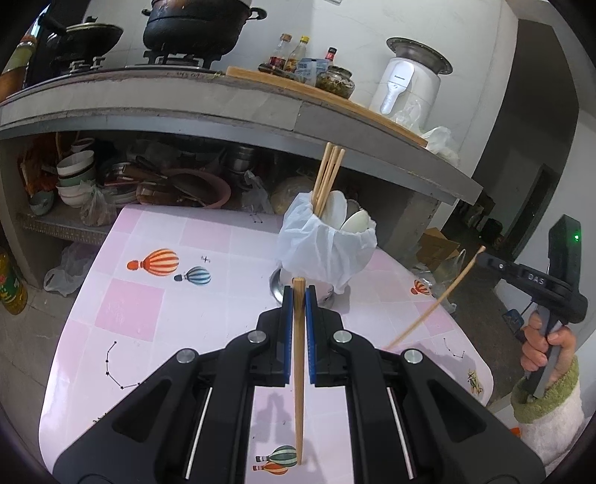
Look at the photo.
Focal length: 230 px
Quick one: depth of the spot at column 246, row 359? (Unit: cm) Roughly is fine.
Answer: about 7 centimeters
Compute the depth of the spot at column 249, row 118 in camera coordinates. (Unit: cm) Roughly is fine.
Answer: about 33 centimeters
The spot at column 239, row 382: less than 2.5 centimeters from camera? (Y/N)
Answer: N
At what distance from the camera does the spot at column 234, row 325 appear? (Unit: cm) Roughly is fine.
Answer: about 30 centimeters
Between the spot at column 376, row 282 and the spot at column 458, row 263, which is at greater depth?
Answer: the spot at column 458, row 263
distance from camera to the spot at column 152, row 130? (Unit: cm) Roughly is fine.
Answer: about 33 centimeters
